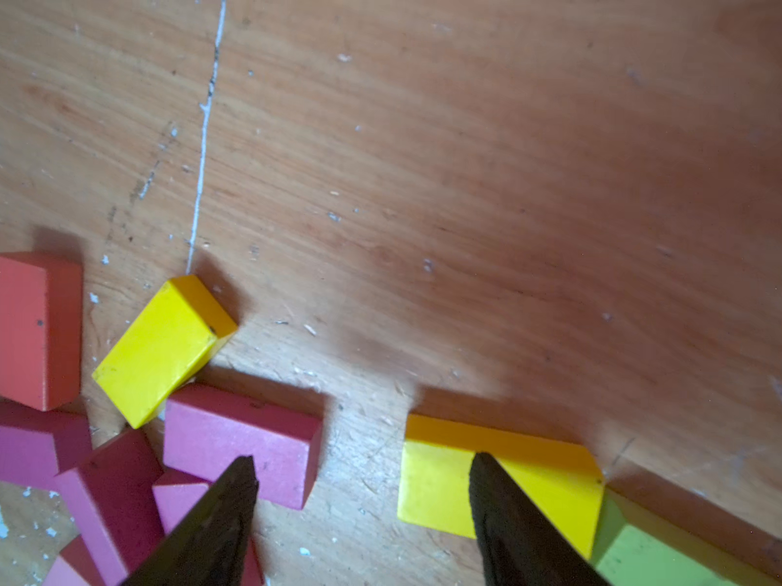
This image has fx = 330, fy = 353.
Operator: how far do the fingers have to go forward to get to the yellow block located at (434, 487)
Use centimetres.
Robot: ~0.9 cm.
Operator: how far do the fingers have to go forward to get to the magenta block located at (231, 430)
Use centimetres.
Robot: ~2.8 cm.
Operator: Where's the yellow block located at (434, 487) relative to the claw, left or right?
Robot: Right.
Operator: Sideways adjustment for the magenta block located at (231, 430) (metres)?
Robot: Left by 0.053 m.
